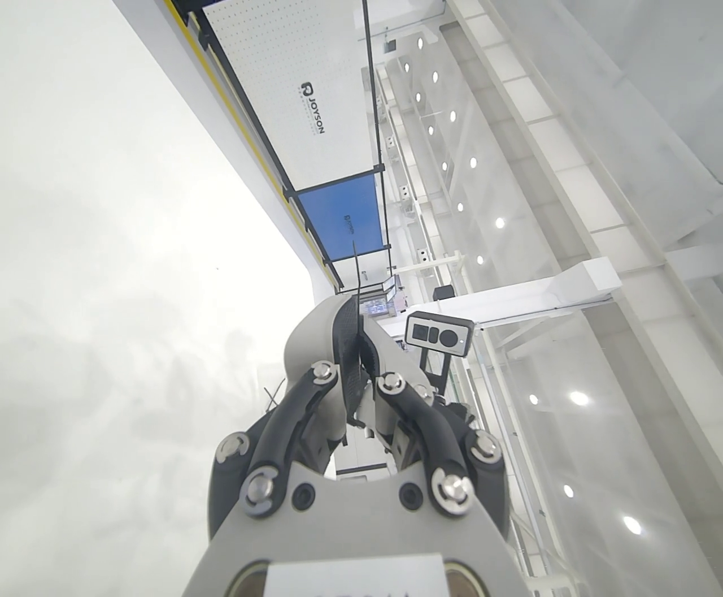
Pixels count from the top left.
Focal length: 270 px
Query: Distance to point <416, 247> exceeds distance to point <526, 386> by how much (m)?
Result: Approximately 0.92 metres.
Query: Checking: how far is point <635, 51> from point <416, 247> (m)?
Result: 3.62 metres
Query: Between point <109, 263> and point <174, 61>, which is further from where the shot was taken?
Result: Point <174, 61>, I'd say.
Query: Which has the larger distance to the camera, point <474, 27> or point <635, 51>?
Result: I think point <474, 27>.
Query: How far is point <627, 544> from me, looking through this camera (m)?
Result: The camera is 2.82 metres from point <627, 544>.
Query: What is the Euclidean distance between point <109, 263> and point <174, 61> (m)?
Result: roughly 1.64 metres
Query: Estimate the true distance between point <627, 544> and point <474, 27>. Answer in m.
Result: Approximately 7.69 metres.
